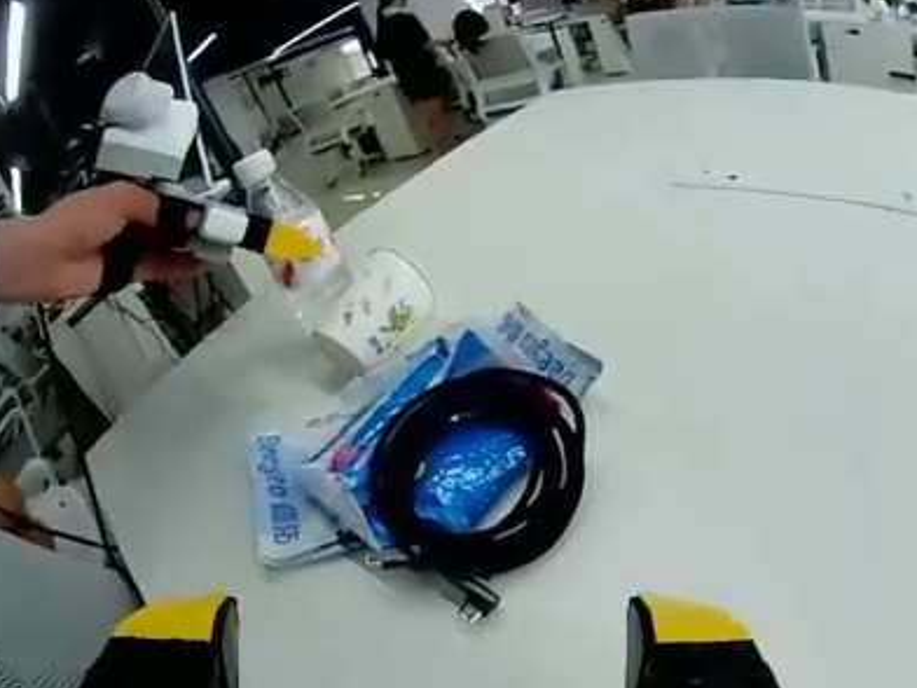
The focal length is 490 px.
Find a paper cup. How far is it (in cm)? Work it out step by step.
Pixel: (387, 303)
Endpoints: (342, 368), (415, 265)
Span in the image = sqrt((415 - 342)**2 + (368 - 265)**2) = 126 px
Physical span ~ 9.1 cm
Depth = focal length * physical span / span in the image = 490 * 9.1 / 126 = 35.4 cm
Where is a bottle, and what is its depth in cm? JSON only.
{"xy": [314, 284], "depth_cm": 38.5}
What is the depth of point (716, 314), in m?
0.27
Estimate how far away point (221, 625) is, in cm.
8.8
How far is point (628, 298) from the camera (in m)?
0.32
